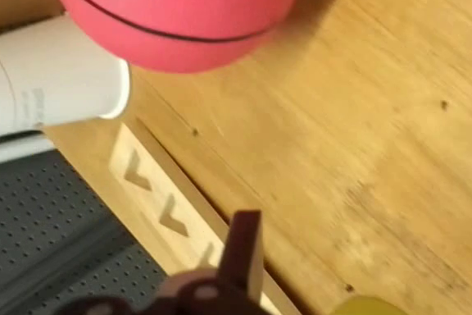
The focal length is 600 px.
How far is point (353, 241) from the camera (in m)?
0.363
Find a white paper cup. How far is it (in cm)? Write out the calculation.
Location: (30, 79)
Endpoints: (20, 28), (37, 127)
Size in pixels = √((37 − 20)² + (127 − 28)²) = 100 px
Real size ≈ 6.8 cm
Depth = focal length × real size / size in pixels = 600 × 6.8 / 100 = 40.8 cm
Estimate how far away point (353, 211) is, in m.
0.355
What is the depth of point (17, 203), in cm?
110.2
